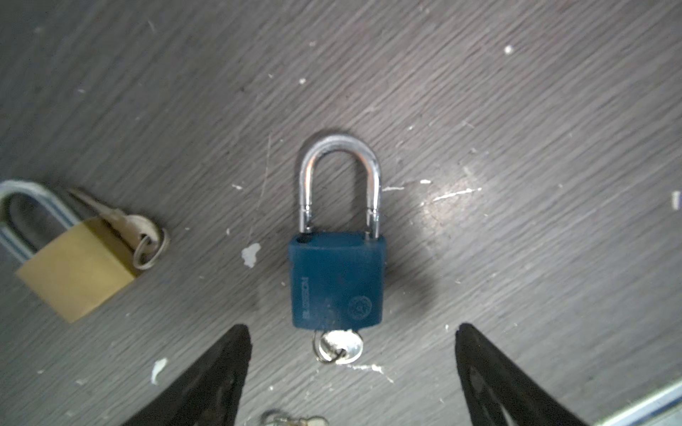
Measured from the gripper's fingertips, the farther of the key at (341, 346) and the shackle at (339, 147) is the shackle.
Decreasing the gripper's distance from the brass lock at (77, 269) requires a lateral move to the left.
Looking at the image, the blue lock at (336, 282) is positioned relative to the key at (341, 346) in this vertical direction: up.
The photo shows the brass lock at (77, 269), relative to the blue lock at (336, 282), on the left.
Sliding the brass lock at (77, 269) over to the key at (341, 346) would move it in the image in this vertical direction: down.
